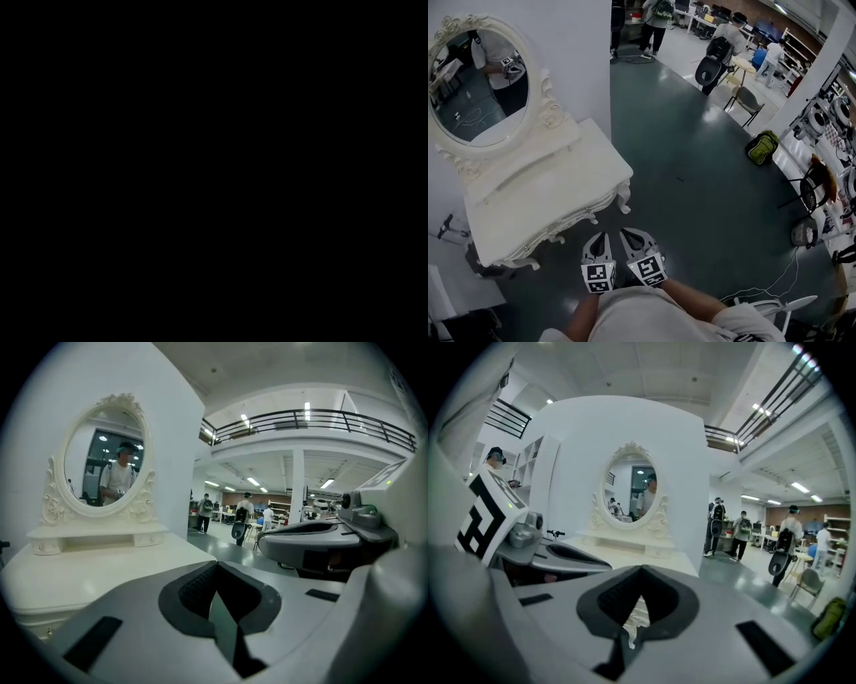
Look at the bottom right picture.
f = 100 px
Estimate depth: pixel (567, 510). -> 34.9 in
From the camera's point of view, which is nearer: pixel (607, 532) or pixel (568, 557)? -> Pixel (568, 557)
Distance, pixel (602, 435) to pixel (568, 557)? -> 44.9 in
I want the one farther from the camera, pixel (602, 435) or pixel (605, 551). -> Pixel (602, 435)
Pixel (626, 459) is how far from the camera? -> 30.8 in
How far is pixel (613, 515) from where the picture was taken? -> 32.0 in
